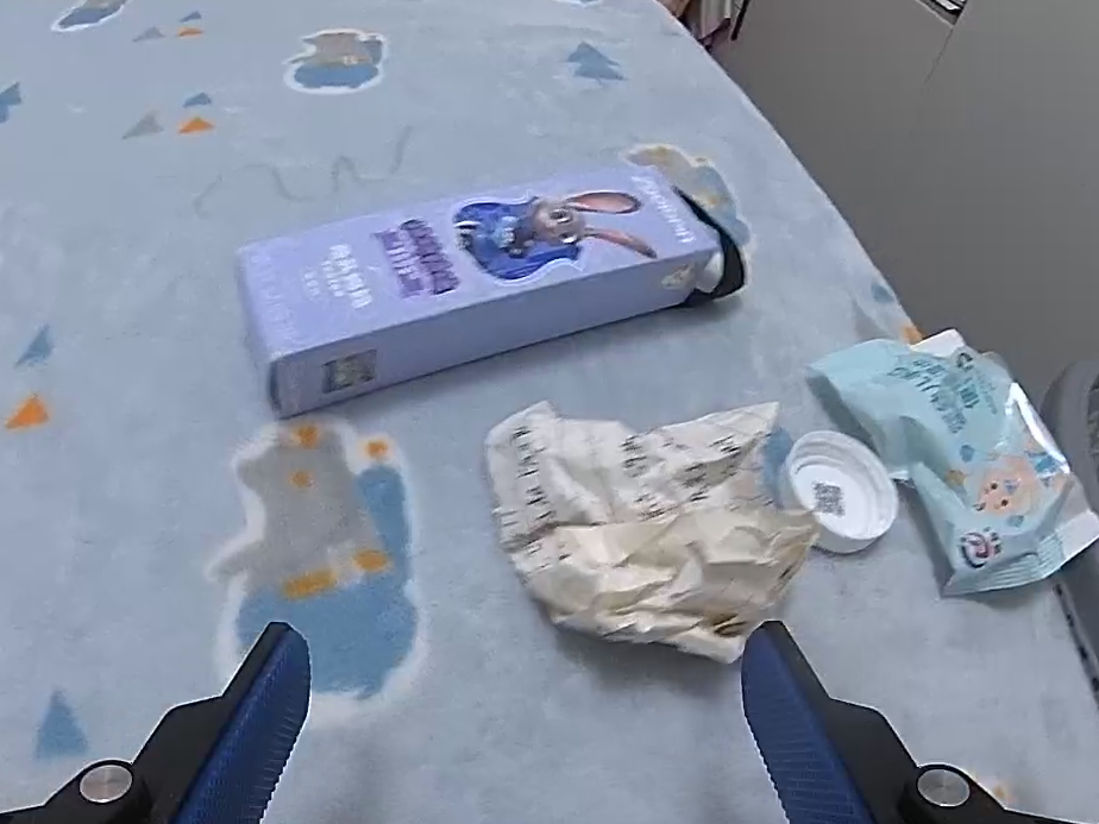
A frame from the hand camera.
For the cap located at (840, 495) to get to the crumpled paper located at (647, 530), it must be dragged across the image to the left.
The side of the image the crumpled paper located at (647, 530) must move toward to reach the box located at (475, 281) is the left.
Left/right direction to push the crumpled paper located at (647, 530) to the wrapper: right.
